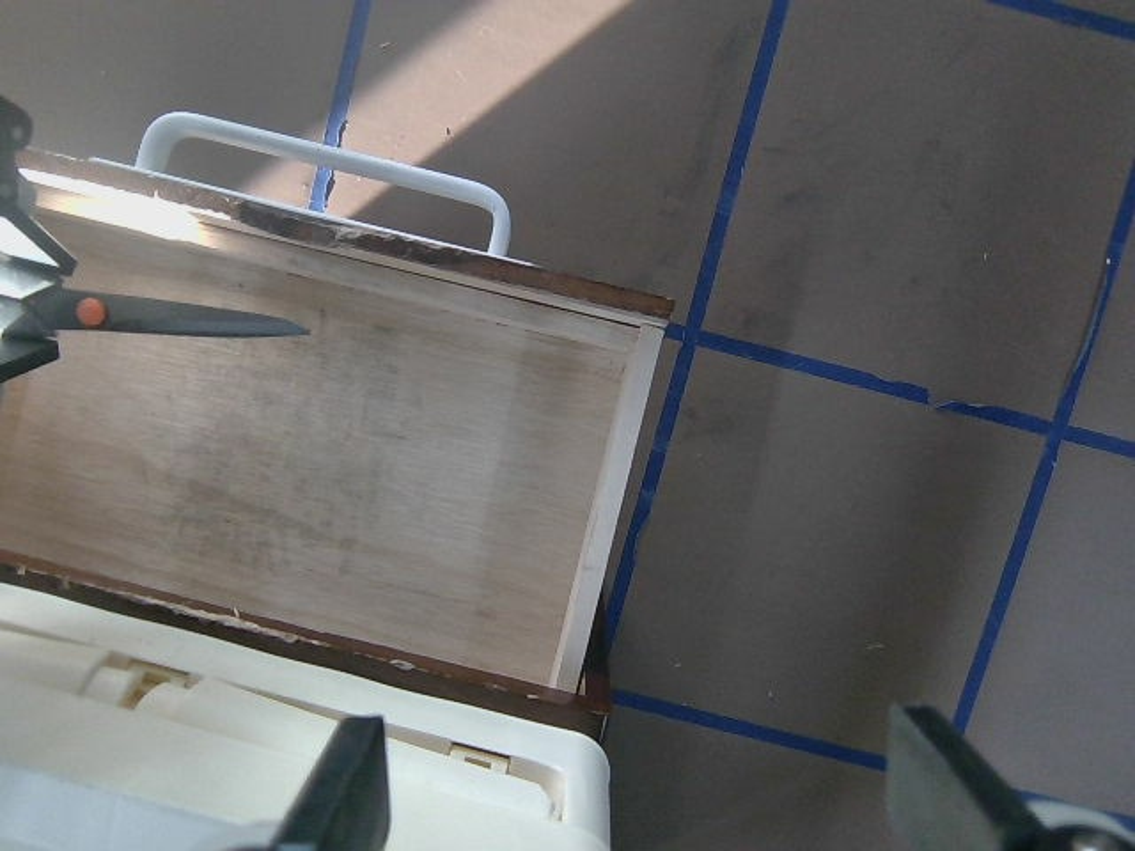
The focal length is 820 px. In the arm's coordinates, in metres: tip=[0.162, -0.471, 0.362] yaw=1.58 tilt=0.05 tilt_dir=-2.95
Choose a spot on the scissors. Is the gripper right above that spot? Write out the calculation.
Scissors: at (41, 309)
Going straight down, the gripper lands at: (606, 534)
Gap right in the image ~ -0.203 m
Gap up in the image ~ 0.098 m
Image right, in the arm's axes = (cos(yaw), sin(yaw)) = (cos(1.58), sin(1.58)) = (-0.009, 1.000)
Image up, in the arm's axes = (-sin(yaw), cos(yaw)) = (-1.000, -0.009)
Move = gap right * image right + gap up * image up = -0.203 * (-0.009, 1.000) + 0.098 * (-1.000, -0.009) = (-0.096, -0.204) m
Target = tip + move = (0.162, -0.471) + (-0.096, -0.204) = (0.066, -0.675) m
Distance to move = sqrt((-0.096)**2 + (-0.204)**2) = 0.225 m
Lined up (within 0.02 m)? 0.225 >= 0.02, so no
